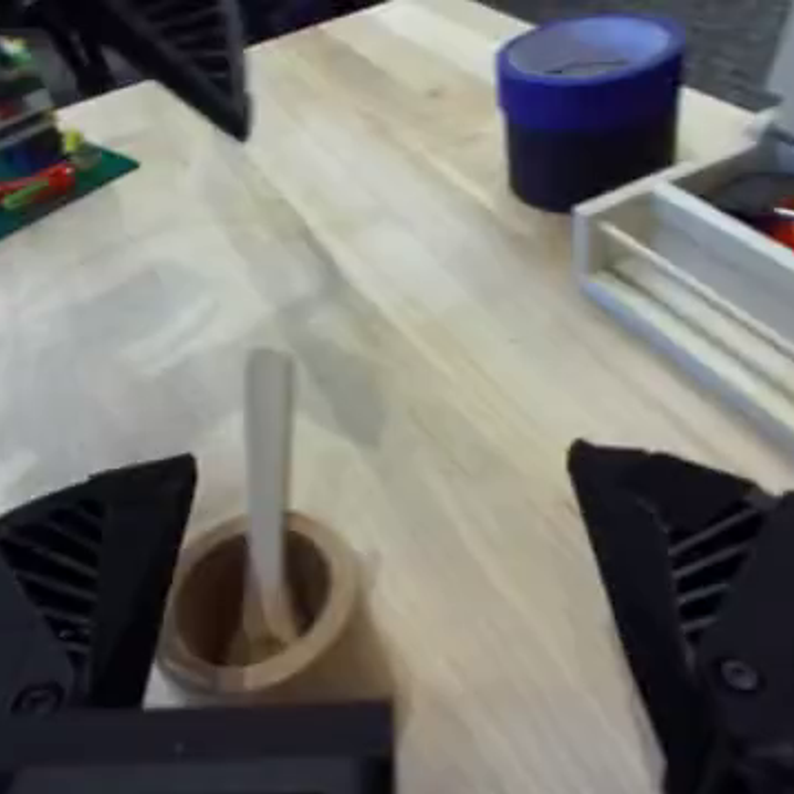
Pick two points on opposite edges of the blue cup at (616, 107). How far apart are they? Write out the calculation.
True span ~ 8.7 cm
Endpoints: (505, 123), (678, 99)
Span in the image = sqrt((678 - 505)**2 + (123 - 99)**2) = 175 px
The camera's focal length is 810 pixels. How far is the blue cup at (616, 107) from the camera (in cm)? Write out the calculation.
Distance from the camera = focal length * true span / span in the image = 810 * 8.7 / 175 = 40.3 cm
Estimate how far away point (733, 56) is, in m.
2.59
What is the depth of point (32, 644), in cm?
11.8
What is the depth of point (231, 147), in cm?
59.6
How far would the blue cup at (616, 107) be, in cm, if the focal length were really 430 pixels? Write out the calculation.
Distance from the camera = focal length * true span / span in the image = 430 * 8.7 / 175 = 21.4 cm
